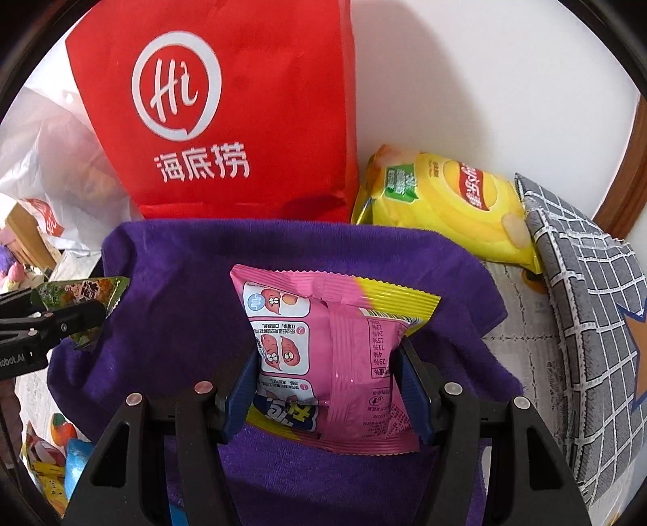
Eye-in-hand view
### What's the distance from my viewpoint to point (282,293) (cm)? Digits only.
10.1

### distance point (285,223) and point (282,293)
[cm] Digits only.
9.5

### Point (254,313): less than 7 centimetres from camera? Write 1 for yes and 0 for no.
0

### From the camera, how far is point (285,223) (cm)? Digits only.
18.3

